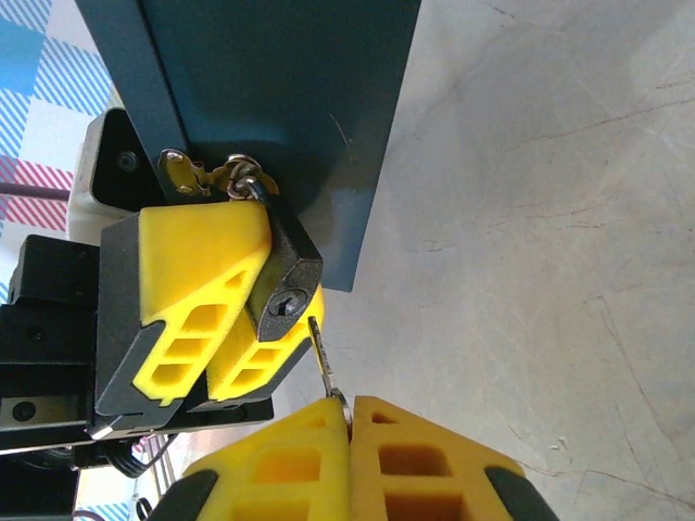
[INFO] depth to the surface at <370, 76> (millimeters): 100
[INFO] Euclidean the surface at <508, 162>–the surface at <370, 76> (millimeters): 99
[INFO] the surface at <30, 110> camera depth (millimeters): 588
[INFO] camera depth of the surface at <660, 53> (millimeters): 134
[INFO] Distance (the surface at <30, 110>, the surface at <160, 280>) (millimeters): 654
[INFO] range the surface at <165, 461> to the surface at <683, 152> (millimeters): 647
